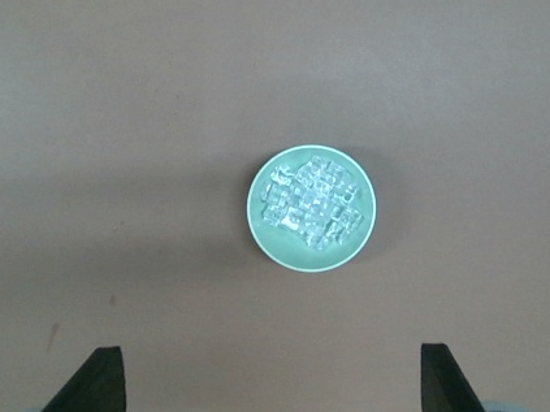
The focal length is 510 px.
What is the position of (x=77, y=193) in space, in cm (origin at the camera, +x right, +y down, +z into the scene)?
(-22.7, -1.6, 59.3)

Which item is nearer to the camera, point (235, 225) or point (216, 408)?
point (235, 225)

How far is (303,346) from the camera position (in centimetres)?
61.0

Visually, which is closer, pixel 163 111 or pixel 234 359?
pixel 163 111

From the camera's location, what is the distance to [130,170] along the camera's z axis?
0.584 m

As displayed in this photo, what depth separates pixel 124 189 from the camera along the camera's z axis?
58.9 cm

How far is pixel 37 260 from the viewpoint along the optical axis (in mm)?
610

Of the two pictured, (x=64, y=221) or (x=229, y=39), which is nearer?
(x=229, y=39)

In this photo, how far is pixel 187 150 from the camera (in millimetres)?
576

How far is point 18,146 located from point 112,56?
0.150 metres

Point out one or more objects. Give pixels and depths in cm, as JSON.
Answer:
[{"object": "pale green bowl", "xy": [312, 209], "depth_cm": 55.2}]

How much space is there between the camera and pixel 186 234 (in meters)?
0.594

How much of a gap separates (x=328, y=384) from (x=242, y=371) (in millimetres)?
104

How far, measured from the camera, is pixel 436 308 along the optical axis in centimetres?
59.2

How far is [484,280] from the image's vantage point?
0.582 m

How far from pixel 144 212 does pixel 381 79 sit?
12.18 inches

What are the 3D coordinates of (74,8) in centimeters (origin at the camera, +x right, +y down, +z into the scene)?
(-22.2, -22.0, 55.6)

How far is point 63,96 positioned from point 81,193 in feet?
0.364
